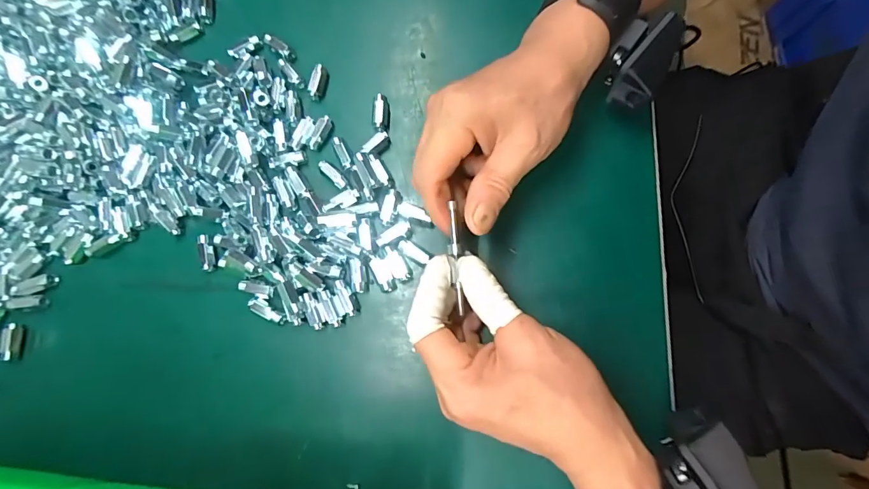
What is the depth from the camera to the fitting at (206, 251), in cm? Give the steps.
Edge pixels: (202, 234), (211, 272)
Physical span parallel to the image plane ≈ 3.0 cm
Span in the image = √((211 - 202)² + (272 - 234)²) = 39 px
Focal length ≈ 410 px
Depth = focal length · physical span / span in the image = 410 · 3.0 / 39 = 31.5 cm
